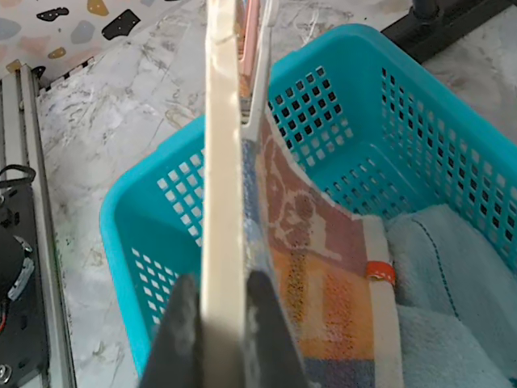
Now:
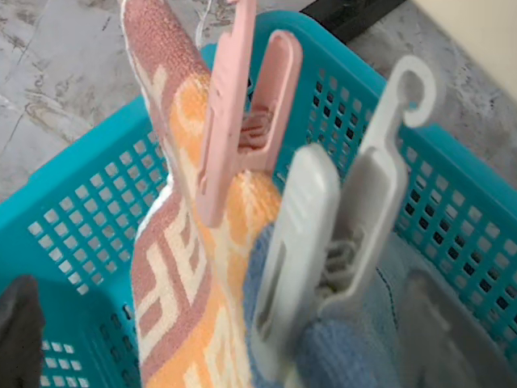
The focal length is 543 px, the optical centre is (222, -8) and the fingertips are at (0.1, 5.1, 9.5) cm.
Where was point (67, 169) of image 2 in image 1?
[183, 140]
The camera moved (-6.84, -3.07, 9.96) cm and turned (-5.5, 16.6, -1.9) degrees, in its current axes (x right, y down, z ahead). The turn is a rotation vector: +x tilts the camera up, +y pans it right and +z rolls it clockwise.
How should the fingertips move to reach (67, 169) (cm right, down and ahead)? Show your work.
Same point in image 1: (183, 140)
Lens distortion: small
With the camera's turn undone = (183, 140) rotated by (5.5, -16.6, 1.9) degrees = (15, 89)
Disparity in y = 89 - 169 = -80 px
Pixels from centre = 89 - (-8) = 97 px
Depth = (focal length * move down - pixels from centre * move ahead) / disparity = (543 * (-3.07) - 97 * 9.96) / (-80) = (-1667.01 - 966.12) / (-80) = -2633.13 / (-80) = 32.9 cm
Right of the camera: about -9.4 cm
Down from the camera: about 10.0 cm
Offset = (right, down, depth) - fingertips = (-9.4, 10.0, 32.9) - (0.1, 5.1, 9.5) = (-9.5, 4.9, 23.4) cm
Between the fingers? no
